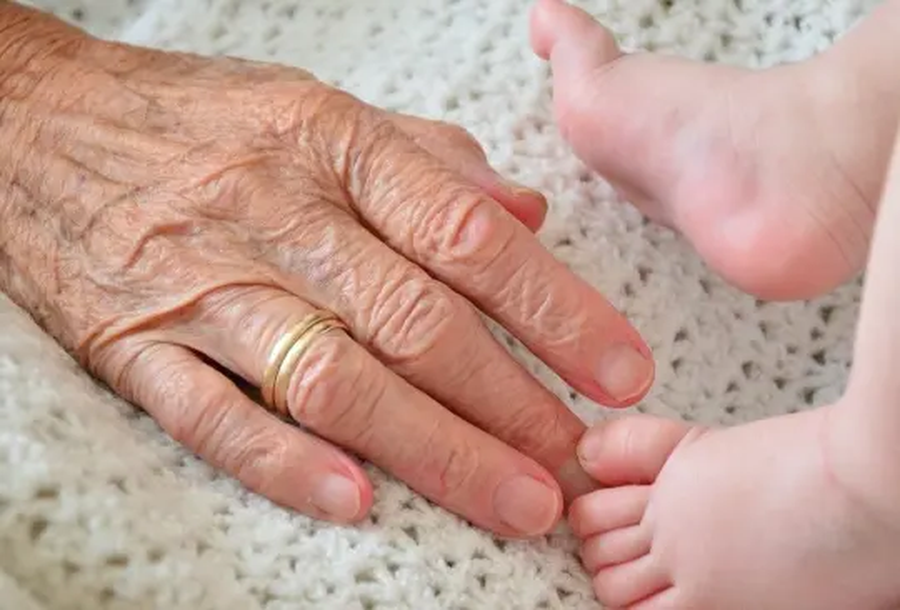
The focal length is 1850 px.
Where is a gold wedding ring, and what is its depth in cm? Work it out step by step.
Position in the image: (294, 355)
Edge pixels: (264, 400), (324, 310)
Apparent size = √((324 − 264)² + (400 − 310)²) = 108 px
True size ≈ 2.0 cm
Distance = focal length × true size ÷ apparent size = 1850 × 2.0 ÷ 108 = 34.3 cm
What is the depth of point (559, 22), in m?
0.398
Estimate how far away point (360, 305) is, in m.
0.349
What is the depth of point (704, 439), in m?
0.339
